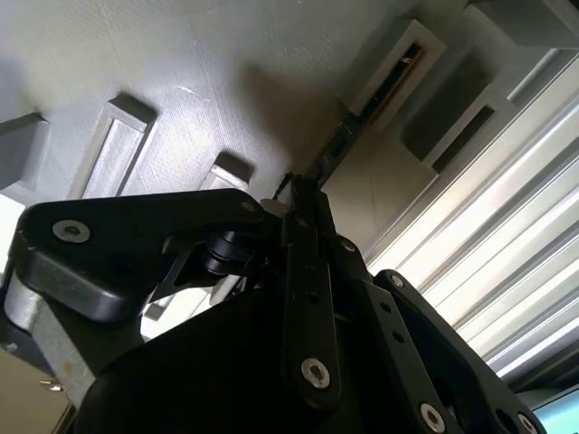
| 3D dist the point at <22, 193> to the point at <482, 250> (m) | 0.24 |
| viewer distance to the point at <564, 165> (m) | 0.17 |
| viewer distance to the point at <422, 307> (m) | 0.10 |
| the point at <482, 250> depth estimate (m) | 0.20 |
